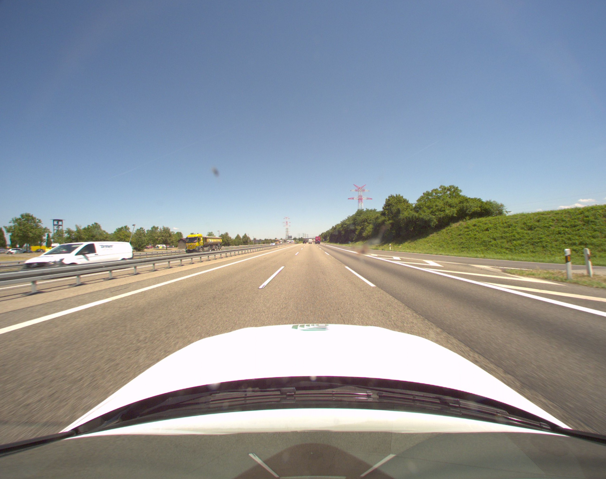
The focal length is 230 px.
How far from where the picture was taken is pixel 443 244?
2892 cm

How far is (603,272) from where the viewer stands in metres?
9.71

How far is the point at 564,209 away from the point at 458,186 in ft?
65.2

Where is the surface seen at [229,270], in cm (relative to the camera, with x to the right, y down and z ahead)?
(-416, 171, 1210)

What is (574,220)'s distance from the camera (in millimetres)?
19084

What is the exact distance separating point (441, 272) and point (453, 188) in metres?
38.3

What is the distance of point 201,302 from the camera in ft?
18.9

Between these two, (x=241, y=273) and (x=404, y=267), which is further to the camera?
(x=404, y=267)

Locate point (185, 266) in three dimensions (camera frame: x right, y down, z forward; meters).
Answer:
(-7.77, 1.81, 14.55)

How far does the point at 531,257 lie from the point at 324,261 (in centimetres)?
1572

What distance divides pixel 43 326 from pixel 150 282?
475 cm

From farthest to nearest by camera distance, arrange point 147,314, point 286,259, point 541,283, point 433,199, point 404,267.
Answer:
point 433,199, point 286,259, point 404,267, point 541,283, point 147,314

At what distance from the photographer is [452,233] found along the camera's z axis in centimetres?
3036

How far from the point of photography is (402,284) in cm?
780

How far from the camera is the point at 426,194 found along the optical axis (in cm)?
4511

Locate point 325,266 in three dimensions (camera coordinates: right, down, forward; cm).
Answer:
(109, 168, 1351)

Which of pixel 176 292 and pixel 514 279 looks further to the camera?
pixel 514 279

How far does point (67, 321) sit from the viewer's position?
4429 millimetres

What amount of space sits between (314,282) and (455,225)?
103ft

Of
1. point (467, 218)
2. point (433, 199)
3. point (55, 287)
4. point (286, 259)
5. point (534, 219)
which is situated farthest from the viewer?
point (433, 199)

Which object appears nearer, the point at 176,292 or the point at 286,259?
the point at 176,292

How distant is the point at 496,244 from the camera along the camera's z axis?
73.2 ft

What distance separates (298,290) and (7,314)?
6592mm
